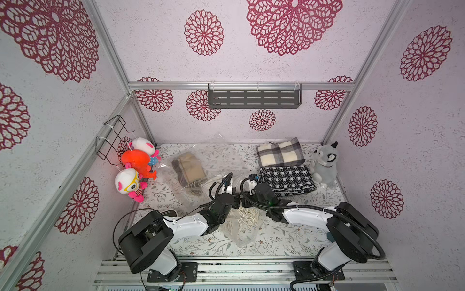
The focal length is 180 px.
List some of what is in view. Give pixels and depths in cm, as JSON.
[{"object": "grey cream plaid scarf", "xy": [289, 152], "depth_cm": 109.3}, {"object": "grey plush toy", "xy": [323, 166], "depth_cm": 96.2}, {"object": "black wire basket", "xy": [107, 142], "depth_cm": 76.6}, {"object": "red octopus plush", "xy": [140, 161], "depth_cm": 91.0}, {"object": "white plush with yellow glasses", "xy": [128, 181], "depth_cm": 81.4}]
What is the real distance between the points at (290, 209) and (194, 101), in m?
0.779
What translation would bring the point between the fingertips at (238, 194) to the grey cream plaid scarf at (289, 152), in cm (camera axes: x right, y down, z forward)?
31.8, -21.4, 21.2
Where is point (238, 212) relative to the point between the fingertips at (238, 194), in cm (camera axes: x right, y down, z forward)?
-0.4, 7.7, -5.0
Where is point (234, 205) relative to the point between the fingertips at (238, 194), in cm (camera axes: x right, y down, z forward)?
-2.1, 3.0, -9.9
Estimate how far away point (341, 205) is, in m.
0.501
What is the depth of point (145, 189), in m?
1.017
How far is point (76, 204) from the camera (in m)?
0.656
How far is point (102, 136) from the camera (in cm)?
74.7
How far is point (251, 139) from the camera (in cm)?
126.2
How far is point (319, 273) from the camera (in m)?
0.659
